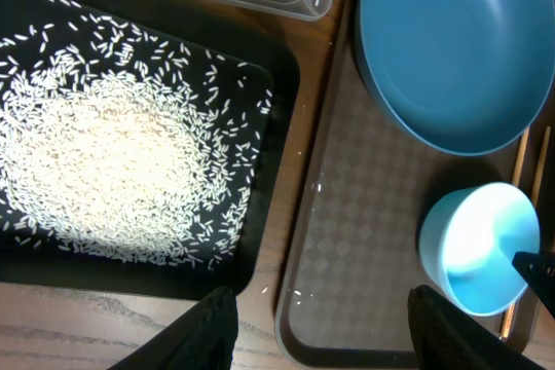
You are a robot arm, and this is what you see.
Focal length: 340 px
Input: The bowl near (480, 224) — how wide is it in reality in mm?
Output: 119 mm
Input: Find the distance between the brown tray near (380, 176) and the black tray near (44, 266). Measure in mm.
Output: 258 mm
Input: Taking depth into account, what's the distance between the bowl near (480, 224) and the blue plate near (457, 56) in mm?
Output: 169 mm
